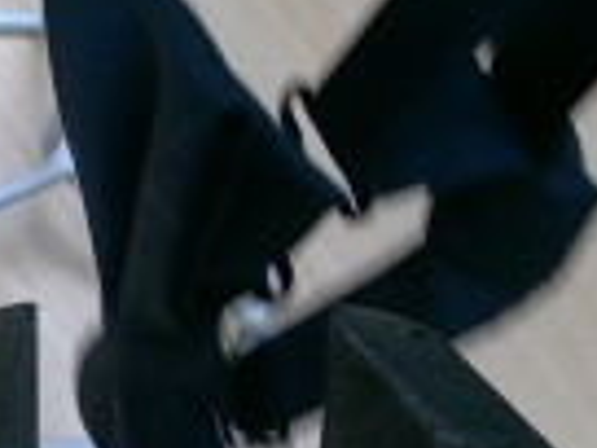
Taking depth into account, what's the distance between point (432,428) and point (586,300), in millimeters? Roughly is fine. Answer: 274 mm
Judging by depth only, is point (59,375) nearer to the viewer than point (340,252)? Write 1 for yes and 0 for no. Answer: 1
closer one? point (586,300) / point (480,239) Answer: Point (480,239)
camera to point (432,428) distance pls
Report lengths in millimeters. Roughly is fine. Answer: 81 mm
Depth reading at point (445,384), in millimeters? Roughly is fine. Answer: 90 mm
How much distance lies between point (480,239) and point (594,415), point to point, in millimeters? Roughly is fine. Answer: 182 mm
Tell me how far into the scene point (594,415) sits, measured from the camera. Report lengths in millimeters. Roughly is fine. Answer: 320 mm
